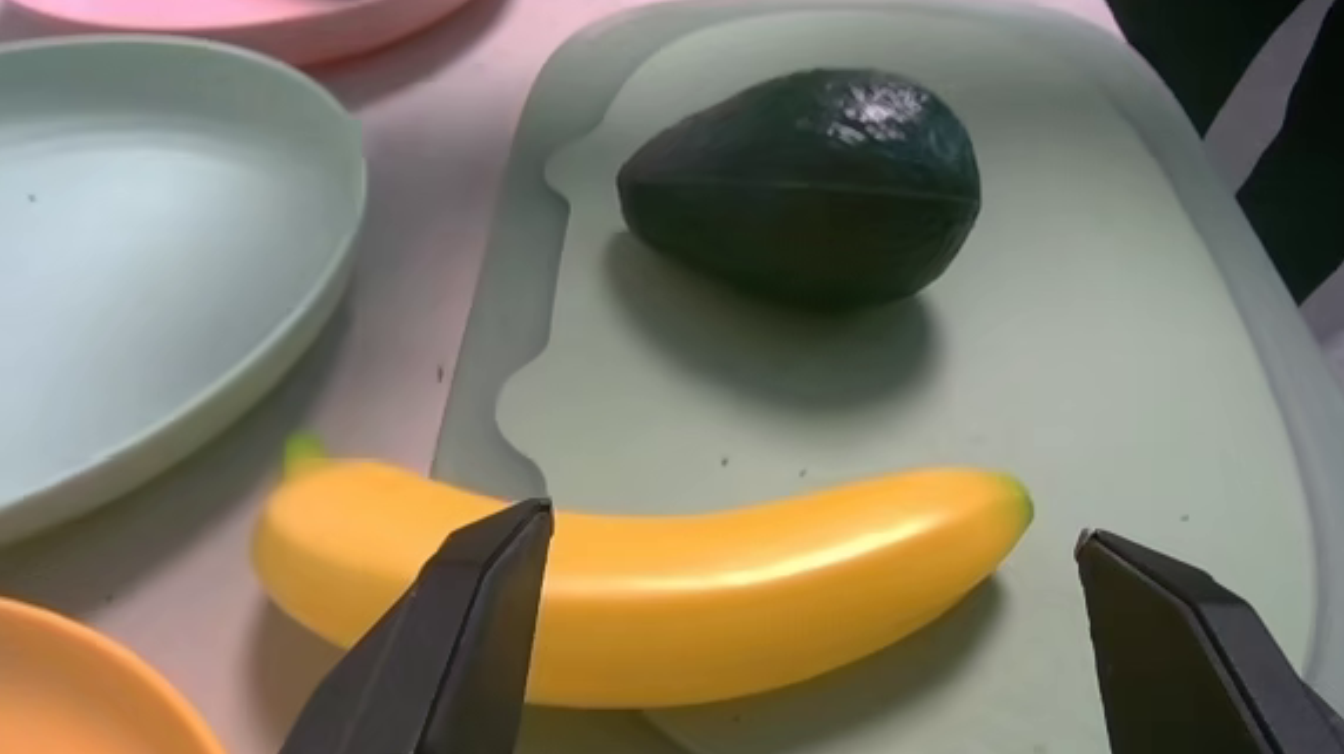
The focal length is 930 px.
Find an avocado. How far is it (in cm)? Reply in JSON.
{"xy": [818, 189], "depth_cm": 20.1}
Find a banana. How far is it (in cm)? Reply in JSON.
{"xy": [668, 611], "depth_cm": 15.1}
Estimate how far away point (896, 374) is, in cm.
22.8
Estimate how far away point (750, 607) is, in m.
0.154
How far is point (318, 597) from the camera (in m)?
0.156
